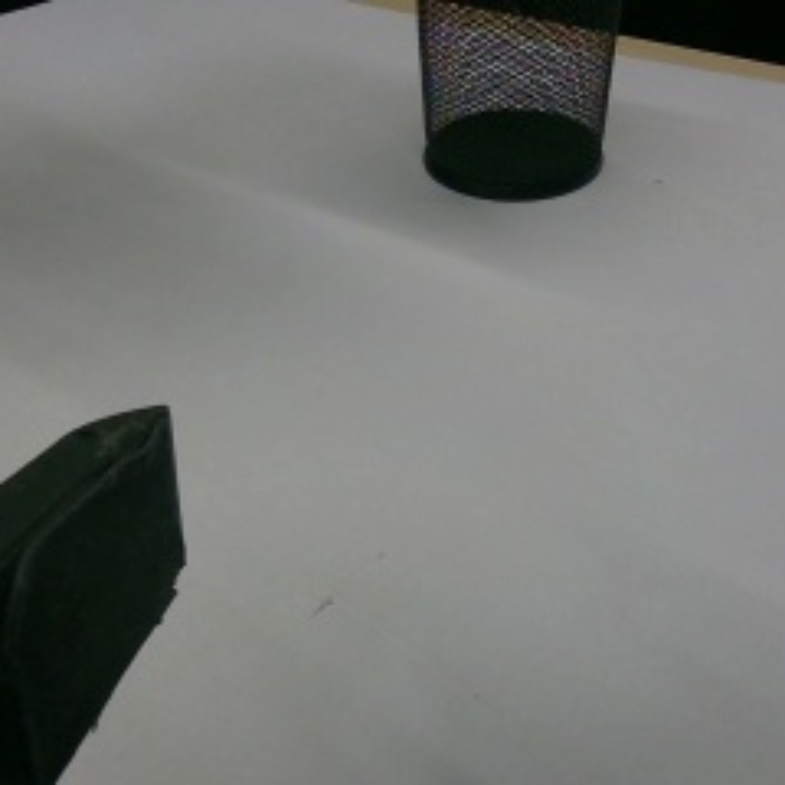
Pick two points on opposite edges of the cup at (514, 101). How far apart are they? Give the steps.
Physical size ≈ 7.6 cm
Opposite edges: (423, 101), (606, 101)
Apparent size = 606 - 423 = 183 px
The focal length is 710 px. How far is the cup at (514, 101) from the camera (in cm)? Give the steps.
Distance from the camera = focal length · physical size / apparent size = 710 · 7.6 / 183 = 29.5 cm
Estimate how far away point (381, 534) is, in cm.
18.2
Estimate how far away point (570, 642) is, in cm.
15.9
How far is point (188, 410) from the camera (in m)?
0.218
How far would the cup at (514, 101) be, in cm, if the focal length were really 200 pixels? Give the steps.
Distance from the camera = focal length · physical size / apparent size = 200 · 7.6 / 183 = 8.3 cm
